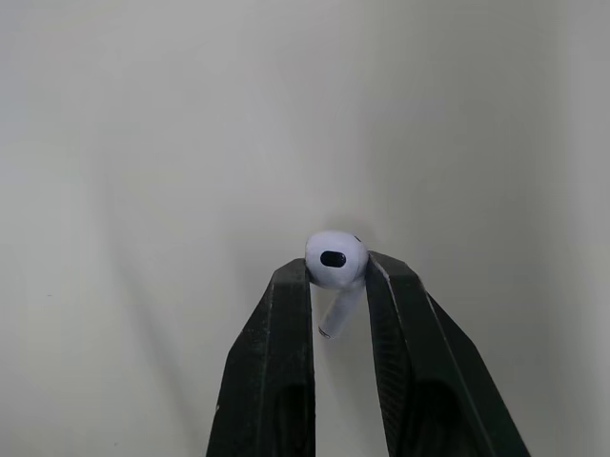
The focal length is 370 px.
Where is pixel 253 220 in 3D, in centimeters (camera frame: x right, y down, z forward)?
(-1.6, -0.3, 11.2)

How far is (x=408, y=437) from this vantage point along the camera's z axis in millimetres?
65

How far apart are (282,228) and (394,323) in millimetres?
51

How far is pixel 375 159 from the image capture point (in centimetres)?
10.6

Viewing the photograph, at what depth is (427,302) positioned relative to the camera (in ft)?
0.237

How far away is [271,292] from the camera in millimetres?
76

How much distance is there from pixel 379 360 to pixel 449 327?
18 mm

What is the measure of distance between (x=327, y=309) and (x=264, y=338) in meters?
0.040

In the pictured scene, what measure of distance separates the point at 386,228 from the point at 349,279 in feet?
0.078

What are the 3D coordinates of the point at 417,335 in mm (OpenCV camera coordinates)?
(20, 19, 65)

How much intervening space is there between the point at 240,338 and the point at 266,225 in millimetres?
48

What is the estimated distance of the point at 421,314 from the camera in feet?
0.227

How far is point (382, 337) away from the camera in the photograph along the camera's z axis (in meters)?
0.077

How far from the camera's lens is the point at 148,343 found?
4.93 inches

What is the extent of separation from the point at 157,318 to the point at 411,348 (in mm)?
90

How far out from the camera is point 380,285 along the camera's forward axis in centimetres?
8.2

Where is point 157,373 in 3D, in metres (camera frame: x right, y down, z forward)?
(-0.051, 0.049, 0.126)

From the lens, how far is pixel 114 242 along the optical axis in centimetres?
12.2
